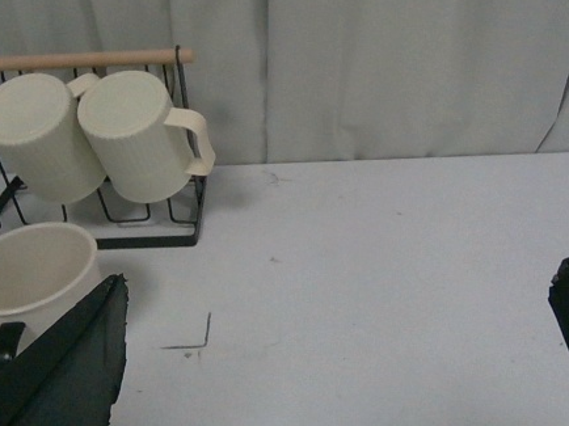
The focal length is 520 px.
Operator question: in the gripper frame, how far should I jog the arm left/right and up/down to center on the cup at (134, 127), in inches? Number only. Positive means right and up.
[-5, -4]

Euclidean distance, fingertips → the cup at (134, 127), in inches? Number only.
13

